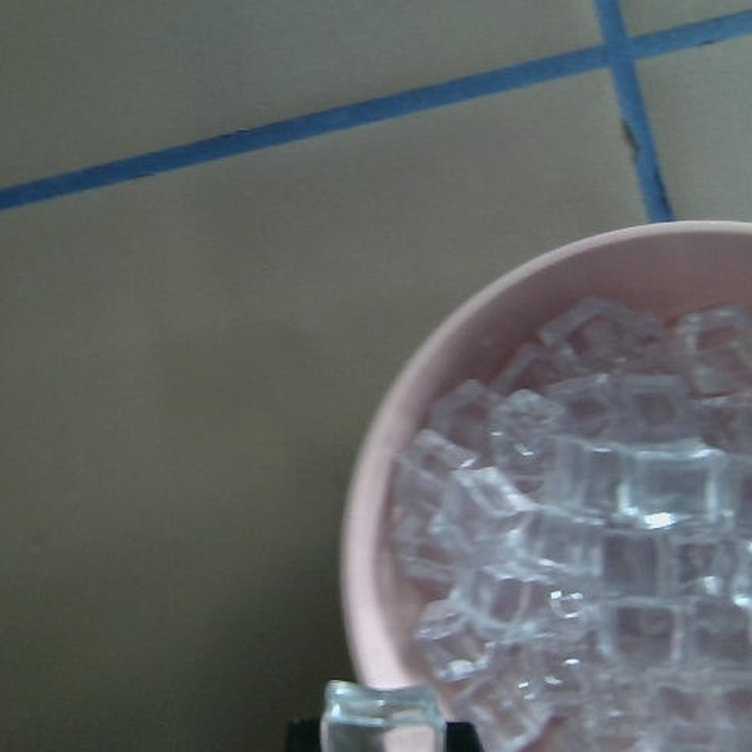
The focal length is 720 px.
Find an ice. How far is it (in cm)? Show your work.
Position in the image: (365, 719)
Opposite edges: (323, 716), (442, 716)
Size in pixels = 442 - 323 = 119 px
True size ≈ 2.3 cm
Distance = focal length · true size / size in pixels = 720 · 2.3 / 119 = 13.9 cm
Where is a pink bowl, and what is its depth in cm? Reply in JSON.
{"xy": [668, 270], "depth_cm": 24.4}
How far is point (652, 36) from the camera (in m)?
0.320
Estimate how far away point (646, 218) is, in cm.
31.4
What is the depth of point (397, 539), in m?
0.260
